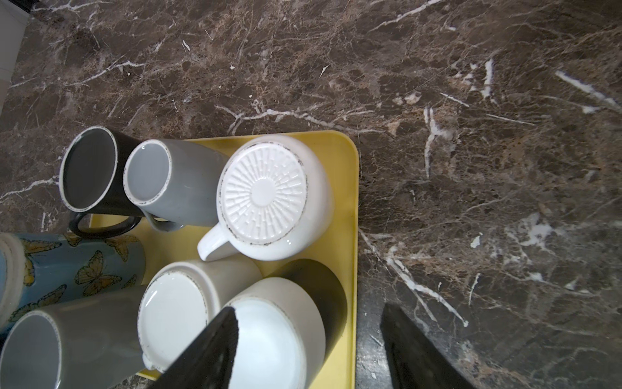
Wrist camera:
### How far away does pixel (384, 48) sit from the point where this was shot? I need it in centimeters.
25.2 centimeters

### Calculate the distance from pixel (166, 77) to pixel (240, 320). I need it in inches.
14.5 inches

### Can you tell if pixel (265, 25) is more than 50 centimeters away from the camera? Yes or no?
no

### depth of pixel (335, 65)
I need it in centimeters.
26.6 centimeters

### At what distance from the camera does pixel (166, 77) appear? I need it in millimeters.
342 millimeters

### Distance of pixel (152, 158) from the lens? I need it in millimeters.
180 millimeters

